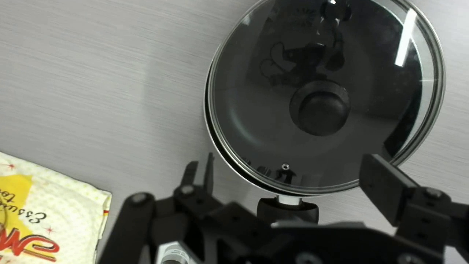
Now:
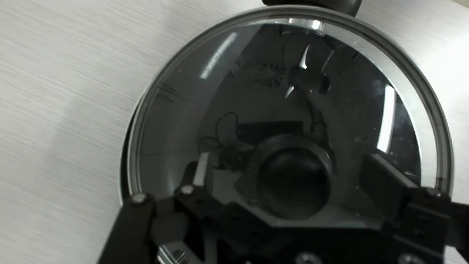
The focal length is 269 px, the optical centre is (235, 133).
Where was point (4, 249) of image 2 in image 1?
[129, 168]
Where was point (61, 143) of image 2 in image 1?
[148, 94]
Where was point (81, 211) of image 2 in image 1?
[173, 140]
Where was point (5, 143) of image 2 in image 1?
[110, 99]
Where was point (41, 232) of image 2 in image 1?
[149, 155]
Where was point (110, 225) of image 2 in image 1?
[193, 147]
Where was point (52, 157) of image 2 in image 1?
[144, 105]
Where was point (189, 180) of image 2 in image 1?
on the gripper
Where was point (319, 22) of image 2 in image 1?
out of view
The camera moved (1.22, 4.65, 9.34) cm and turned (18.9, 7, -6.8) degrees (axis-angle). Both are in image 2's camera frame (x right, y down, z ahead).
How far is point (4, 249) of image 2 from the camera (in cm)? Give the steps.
In image 1: (129, 168)
Lens distortion: small
Corrected for the turn = (129, 168) rotated by (-18.9, -7, 6.8) degrees = (66, 254)
Disparity in x = 66 - 4 = 62 px
Pixels from centre = 66 - 235 = -169 px
Depth = (focal length * move right - pixels from centre * move ahead) / disparity = (269 * 1.22 - (-169) * 9.34) / 62 = (328.18 - (-1578.46)) / 62 = 1906.64 / 62 = 30.8 cm
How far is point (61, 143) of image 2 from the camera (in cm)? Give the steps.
In image 1: (148, 94)
Lens distortion: small
Corrected for the turn = (148, 94) rotated by (-18.9, -7, 6.8) degrees = (110, 171)
Disparity in x = 110 - 61 = 49 px
Pixels from centre = 110 - 235 = -125 px
Depth = (focal length * move right - pixels from centre * move ahead) / disparity = (269 * 1.22 - (-125) * 9.34) / 49 = (328.18 - (-1167.5)) / 49 = 1495.68 / 49 = 30.5 cm
